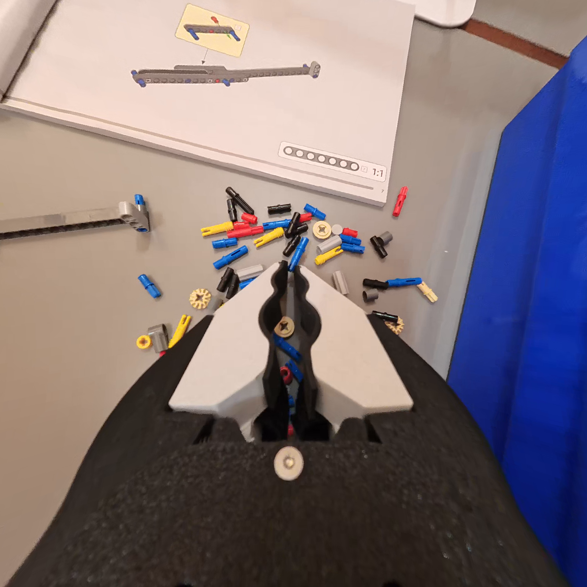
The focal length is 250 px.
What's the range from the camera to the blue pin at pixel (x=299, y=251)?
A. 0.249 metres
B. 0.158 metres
B.
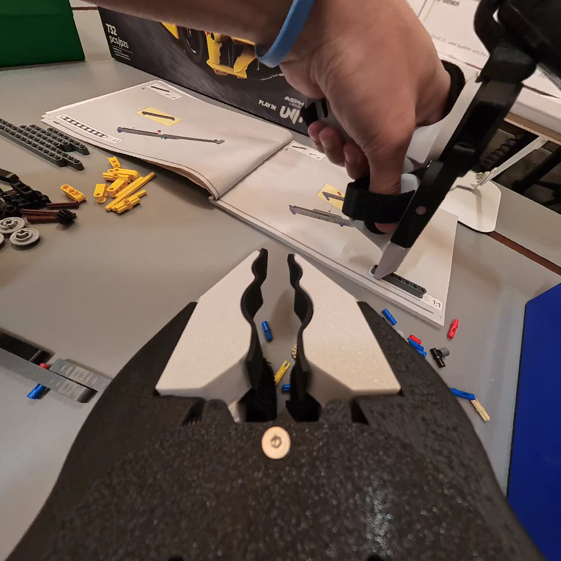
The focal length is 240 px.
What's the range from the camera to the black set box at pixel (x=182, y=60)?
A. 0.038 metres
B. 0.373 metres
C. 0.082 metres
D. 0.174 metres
B.
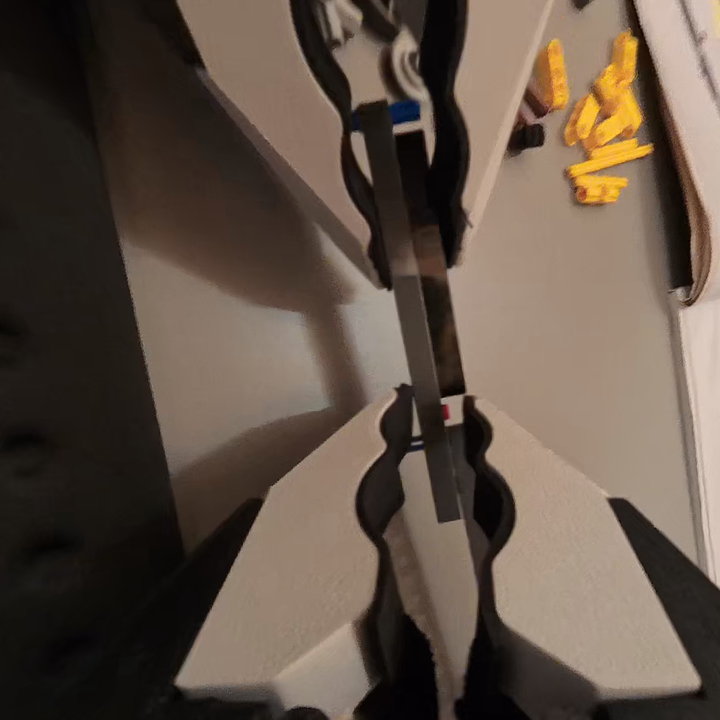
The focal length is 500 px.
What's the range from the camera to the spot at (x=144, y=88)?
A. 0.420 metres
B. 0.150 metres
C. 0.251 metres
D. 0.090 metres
B.
